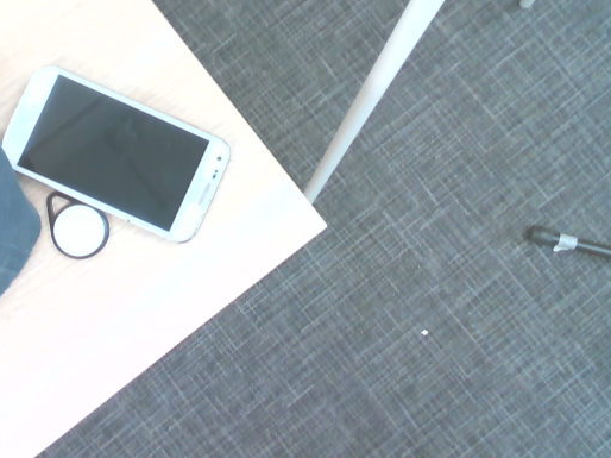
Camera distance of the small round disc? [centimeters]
48.6 cm
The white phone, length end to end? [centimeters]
14.6 cm
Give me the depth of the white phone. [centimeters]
48.4 cm
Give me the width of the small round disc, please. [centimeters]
4.2 cm
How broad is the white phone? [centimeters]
7.6 cm
